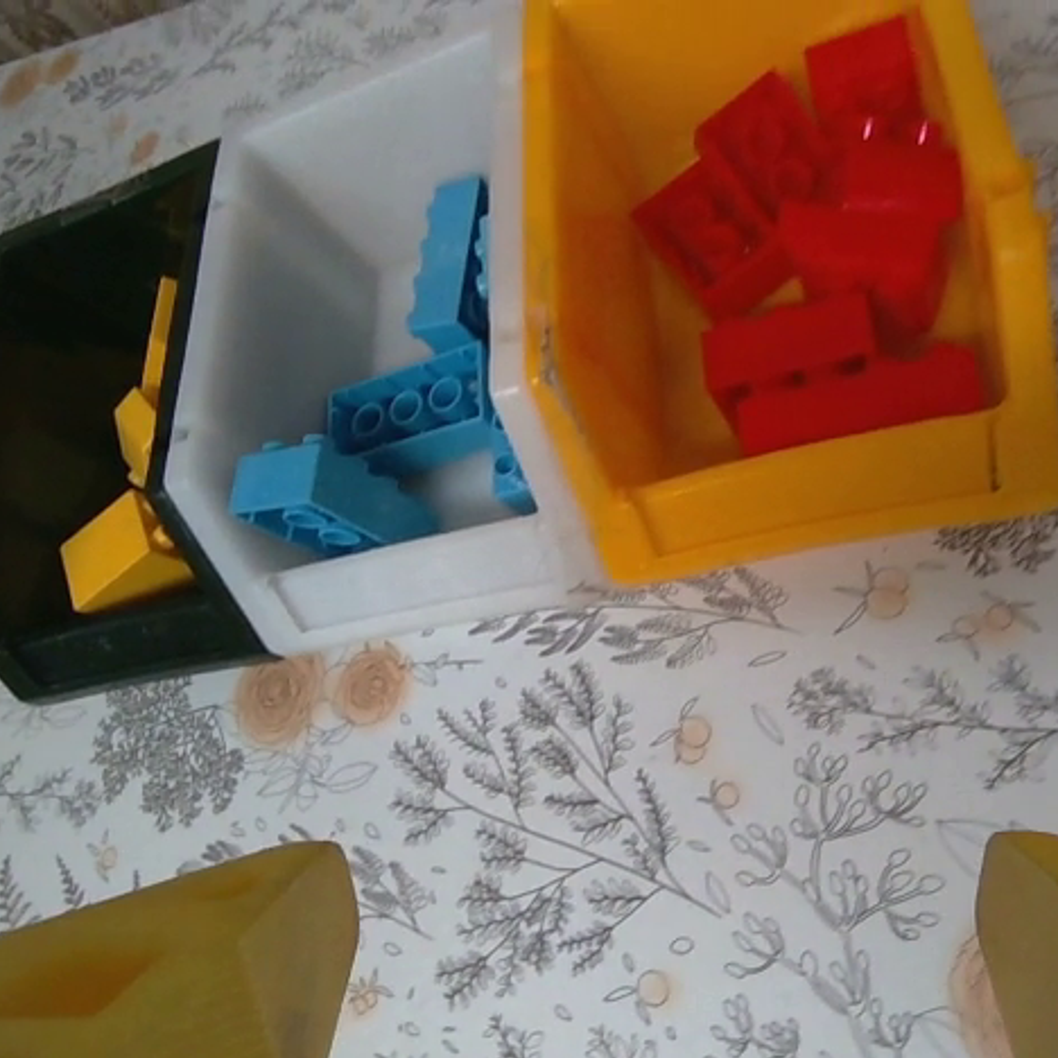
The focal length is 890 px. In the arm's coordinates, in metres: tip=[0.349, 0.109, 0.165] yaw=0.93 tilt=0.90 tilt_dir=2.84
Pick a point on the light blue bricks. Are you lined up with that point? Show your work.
Light blue bricks: pixel (401, 419)
Going straight down, the gripper lands at: (890, 890)
Offset right in the picture ≈ -0.145 m
Offset up in the picture ≈ 0.155 m
Picture right, in the arm's axes = (cos(yaw), sin(yaw)) = (cos(0.93), sin(0.93)) = (0.598, 0.802)
Picture up, in the arm's axes = (-sin(yaw), cos(yaw)) = (-0.802, 0.598)
Move = offset right × picture right + offset up × picture up = -0.145 × (0.598, 0.802) + 0.155 × (-0.802, 0.598) = (-0.211, -0.024) m
New position = tip + move = (0.349, 0.109) + (-0.211, -0.024) = (0.138, 0.085) m
Distance to move = √((-0.211)² + (-0.024)²) = 0.212 m
Lined up (within 0.02 m)? 0.212 ≥ 0.02, so no
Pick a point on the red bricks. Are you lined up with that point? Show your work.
Red bricks: pixel (830, 272)
Going straight down, the gripper lands at: (890, 890)
Offset right in the picture ≈ 0.006 m, after correcting for the viewing angle (in raw pixels, the point is left of the landing spot)
Offset up in the picture ≈ 0.166 m
Picture right, in the arm's axes = (cos(yaw), sin(yaw)) = (cos(0.93), sin(0.93)) = (0.598, 0.802)
Picture up, in the arm's axes = (-sin(yaw), cos(yaw)) = (-0.802, 0.598)
Move = offset right × picture right + offset up × picture up = 0.006 × (0.598, 0.802) + 0.166 × (-0.802, 0.598) = (-0.130, 0.104) m
New position = tip + move = (0.349, 0.109) + (-0.130, 0.104) = (0.219, 0.213) m
Distance to move = √((-0.130)² + 0.104²) = 0.166 m
Lined up (within 0.02 m)? 0.166 ≥ 0.02, so no
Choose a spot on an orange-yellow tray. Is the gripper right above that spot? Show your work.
Orange-yellow tray: pixel (830, 487)
Going straight down, the gripper lands at: (890, 890)
Offset right in the picture ≈ 0.001 m
Offset up in the picture ≈ 0.096 m
Picture right, in the arm's axes = (cos(yaw), sin(yaw)) = (cos(0.93), sin(0.93)) = (0.598, 0.802)
Picture up, in the arm's axes = (-sin(yaw), cos(yaw)) = (-0.802, 0.598)
Move = offset right × picture right + offset up × picture up = 0.001 × (0.598, 0.802) + 0.096 × (-0.802, 0.598) = (-0.076, 0.058) m
New position = tip + move = (0.349, 0.109) + (-0.076, 0.058) = (0.273, 0.167) m
Distance to move = √((-0.076)² + 0.058²) = 0.096 m
Lined up (within 0.02 m)? 0.096 ≥ 0.02, so no
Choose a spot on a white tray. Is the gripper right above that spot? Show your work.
White tray: pixel (310, 340)
Going straight down, the gripper lands at: (890, 890)
Offset right in the picture ≈ -0.178 m
Offset up in the picture ≈ 0.189 m
Picture right, in the arm's axes = (cos(yaw), sin(yaw)) = (cos(0.93), sin(0.93)) = (0.598, 0.802)
Picture up, in the arm's axes = (-sin(yaw), cos(yaw)) = (-0.802, 0.598)
Move = offset right × picture right + offset up × picture up = -0.178 × (0.598, 0.802) + 0.189 × (-0.802, 0.598) = (-0.258, -0.030) m
New position = tip + move = (0.349, 0.109) + (-0.258, -0.030) = (0.091, 0.079) m
Distance to move = √((-0.258)² + (-0.030)²) = 0.260 m
Lined up (within 0.02 m)? 0.260 ≥ 0.02, so no
